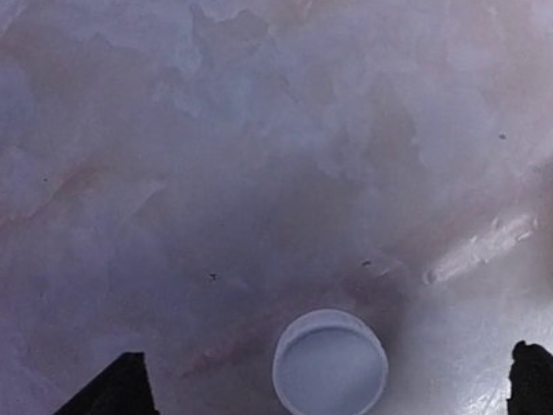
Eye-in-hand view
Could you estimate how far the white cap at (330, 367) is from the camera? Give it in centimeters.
11.1
